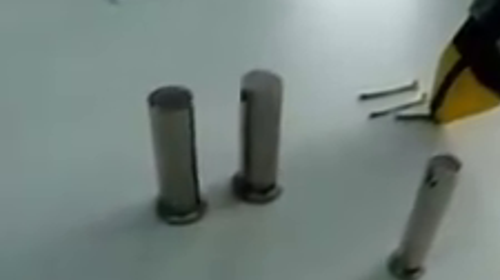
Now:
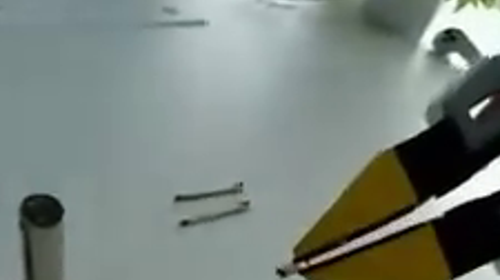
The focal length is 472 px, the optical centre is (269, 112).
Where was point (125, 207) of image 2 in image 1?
[316, 109]
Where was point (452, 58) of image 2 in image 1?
out of view
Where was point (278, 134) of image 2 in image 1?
[438, 44]
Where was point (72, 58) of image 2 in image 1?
[235, 6]
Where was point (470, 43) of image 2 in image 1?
out of view
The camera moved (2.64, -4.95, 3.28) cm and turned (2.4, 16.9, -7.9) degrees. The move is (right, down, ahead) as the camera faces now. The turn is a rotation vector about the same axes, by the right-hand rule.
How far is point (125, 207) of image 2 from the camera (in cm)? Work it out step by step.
Same point in image 1: (316, 109)
Lens distortion: too large to triangulate
Depth by eye ≈ 27.5 cm
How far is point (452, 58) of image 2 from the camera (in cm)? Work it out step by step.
Same point in image 1: out of view, so can't triangulate
Depth by eye ≈ 84.6 cm
